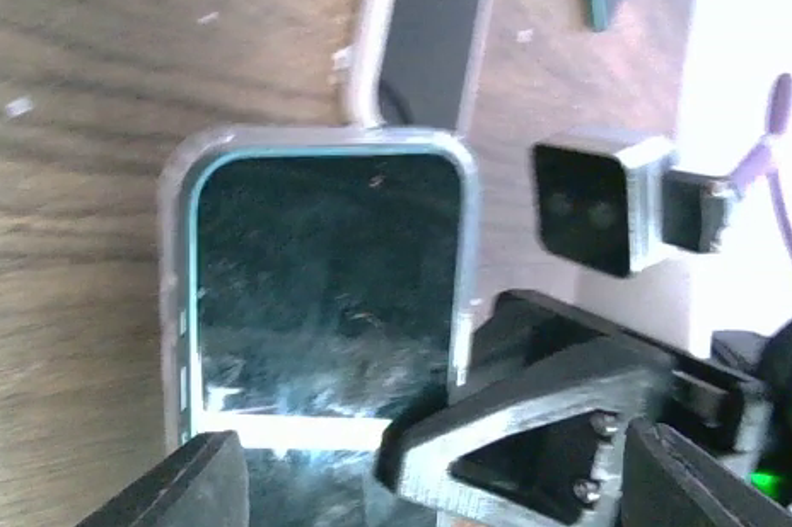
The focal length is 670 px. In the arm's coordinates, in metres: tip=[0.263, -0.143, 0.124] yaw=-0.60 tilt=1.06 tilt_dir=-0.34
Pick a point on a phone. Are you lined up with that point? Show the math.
Phone: at (323, 243)
Spot straight below the gripper: (6, 326)
Offset right in the image ~ 0.035 m
Offset up in the image ~ 0.019 m
Image right, in the arm's axes = (cos(yaw), sin(yaw)) = (cos(-0.60), sin(-0.60)) = (0.825, -0.565)
Image up, in the arm's axes = (-sin(yaw), cos(yaw)) = (0.565, 0.825)
Move = offset right * image right + offset up * image up = 0.035 * (0.825, -0.565) + 0.019 * (0.565, 0.825) = (0.040, -0.004) m
New position = tip + move = (0.263, -0.143) + (0.040, -0.004) = (0.303, -0.147) m
Distance to move = sqrt(0.040**2 + (-0.004)**2) = 0.040 m
Lined up (within 0.02 m)? 0.040 >= 0.02, so no
